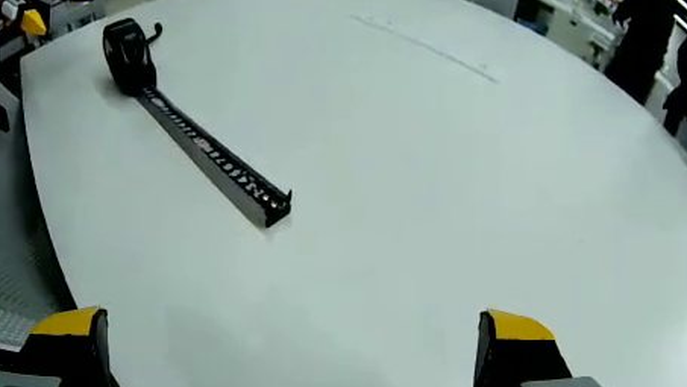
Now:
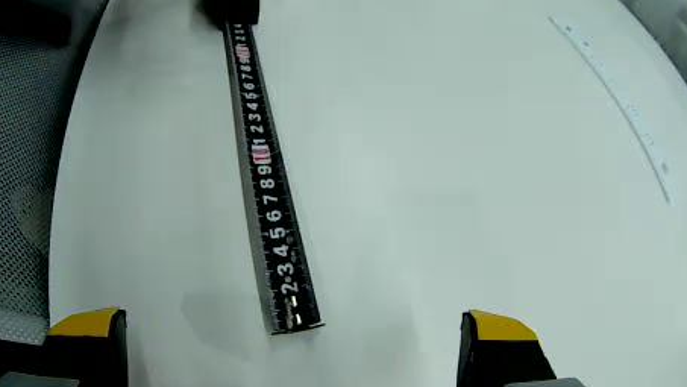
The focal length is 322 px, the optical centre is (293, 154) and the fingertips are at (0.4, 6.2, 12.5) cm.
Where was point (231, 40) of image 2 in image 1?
[144, 99]
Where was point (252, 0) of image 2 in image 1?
[152, 72]
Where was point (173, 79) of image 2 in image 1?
[111, 133]
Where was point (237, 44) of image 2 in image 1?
[152, 99]
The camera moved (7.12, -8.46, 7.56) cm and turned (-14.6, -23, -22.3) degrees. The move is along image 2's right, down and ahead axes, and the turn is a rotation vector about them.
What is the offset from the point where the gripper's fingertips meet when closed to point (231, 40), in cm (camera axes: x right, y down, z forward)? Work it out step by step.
Same point in image 1: (144, 99)
Lens distortion: too large to triangulate
Depth ≈ 25.2 cm
Right of the camera ≈ -5.2 cm
Down from the camera ≈ -9.5 cm
Offset = (right, down, depth) − fingertips = (-5.2, -9.5, 25.2) − (0.4, 6.2, 12.5) = (-5.6, -15.7, 12.7) cm
Between the fingers? no
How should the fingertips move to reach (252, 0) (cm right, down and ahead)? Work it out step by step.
Same point in image 1: (152, 72)
Lens distortion: too large to triangulate
Depth ≈ 26.4 cm
Right of the camera ≈ -3.7 cm
Down from the camera ≈ -13.8 cm
Offset = (right, down, depth) − fingertips = (-3.7, -13.8, 26.4) − (0.4, 6.2, 12.5) = (-4.1, -20.0, 13.9) cm
Between the fingers? no
